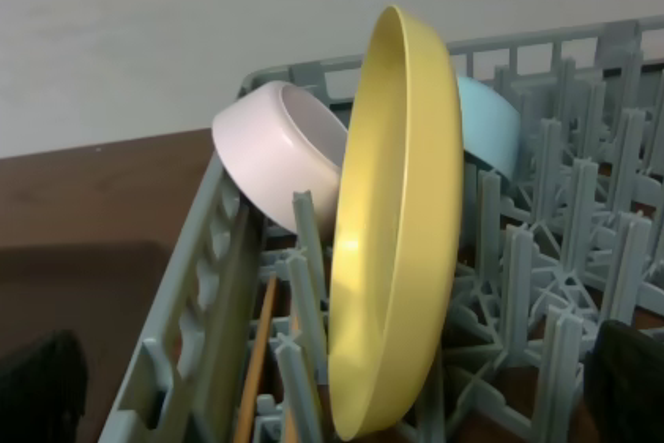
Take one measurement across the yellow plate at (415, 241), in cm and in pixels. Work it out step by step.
Physical size ≈ 14.1 cm
Edges: (373, 429), (421, 22)
Size in the image = √((421 - 373)² + (429 - 22)²) = 410 px
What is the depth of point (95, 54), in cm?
57.2
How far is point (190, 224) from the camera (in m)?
0.265
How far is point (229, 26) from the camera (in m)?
0.564
